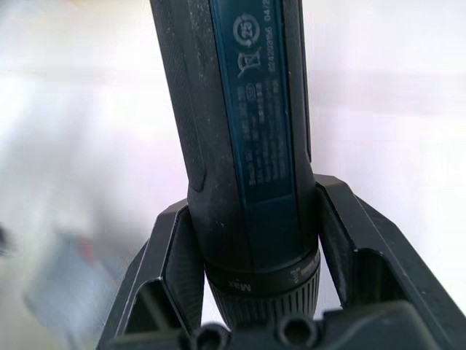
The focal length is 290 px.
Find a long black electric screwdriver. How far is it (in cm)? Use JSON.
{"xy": [234, 54], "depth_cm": 5.8}
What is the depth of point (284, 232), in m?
0.072
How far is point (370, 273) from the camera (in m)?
0.060
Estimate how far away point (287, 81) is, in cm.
6.2
